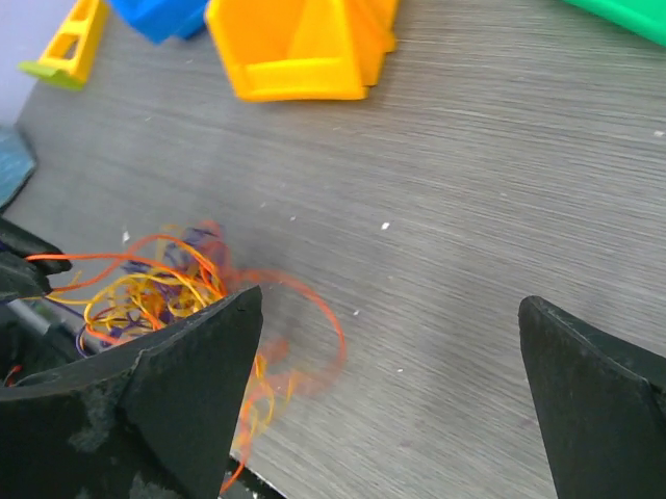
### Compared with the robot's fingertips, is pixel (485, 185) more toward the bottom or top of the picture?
top

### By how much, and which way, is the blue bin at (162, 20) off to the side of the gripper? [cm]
left 22.1

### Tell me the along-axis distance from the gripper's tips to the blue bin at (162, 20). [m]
0.357

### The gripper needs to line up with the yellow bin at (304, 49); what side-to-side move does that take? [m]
left 0.078

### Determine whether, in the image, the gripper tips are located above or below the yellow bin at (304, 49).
below

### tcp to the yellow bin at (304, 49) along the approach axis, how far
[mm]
298

